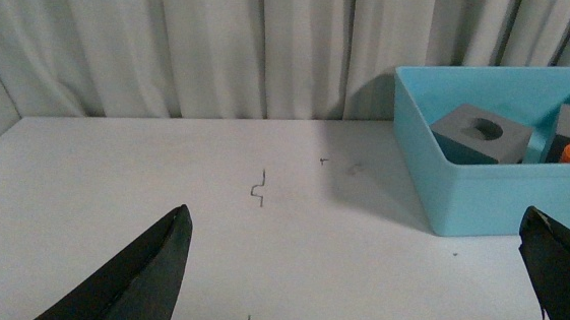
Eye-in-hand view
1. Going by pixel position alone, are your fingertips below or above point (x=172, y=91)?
In the photo, the fingertips are below point (x=172, y=91).
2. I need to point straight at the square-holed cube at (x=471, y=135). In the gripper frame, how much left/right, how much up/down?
The gripper should go 17.6 centimeters to the right and 17.2 centimeters down.
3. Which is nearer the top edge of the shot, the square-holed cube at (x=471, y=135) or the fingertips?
The square-holed cube at (x=471, y=135) is closer to the top edge than the fingertips.
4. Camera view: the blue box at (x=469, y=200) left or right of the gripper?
I'm going with right.
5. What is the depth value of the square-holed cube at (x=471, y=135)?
Somewhere near 46.3 centimeters.
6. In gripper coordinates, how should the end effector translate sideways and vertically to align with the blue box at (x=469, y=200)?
The alignment correction needed for the blue box at (x=469, y=200) in gripper coordinates is 15.1 centimeters to the right and 19.8 centimeters down.
